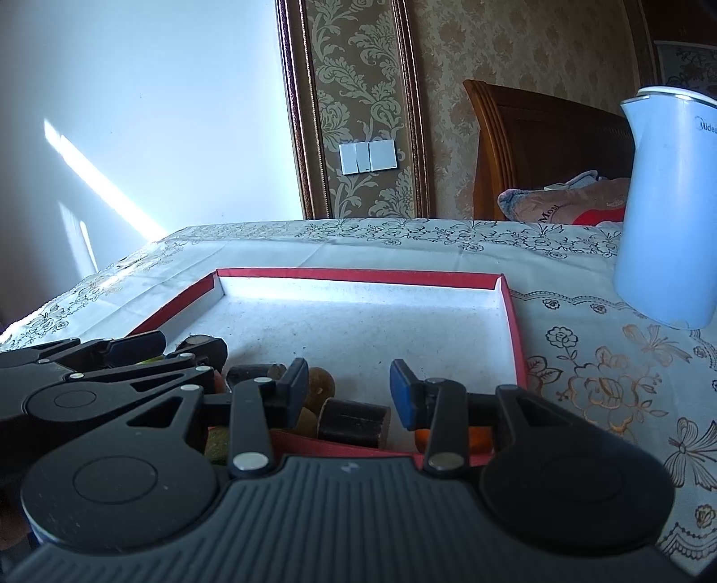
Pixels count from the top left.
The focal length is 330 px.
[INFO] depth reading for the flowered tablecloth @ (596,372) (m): 0.195
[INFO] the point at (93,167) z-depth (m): 0.725
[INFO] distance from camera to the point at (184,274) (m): 0.487
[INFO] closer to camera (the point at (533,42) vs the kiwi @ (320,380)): kiwi @ (320,380)
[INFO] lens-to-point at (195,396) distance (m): 0.078
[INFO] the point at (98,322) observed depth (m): 0.364
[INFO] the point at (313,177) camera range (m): 0.901
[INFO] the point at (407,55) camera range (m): 0.854
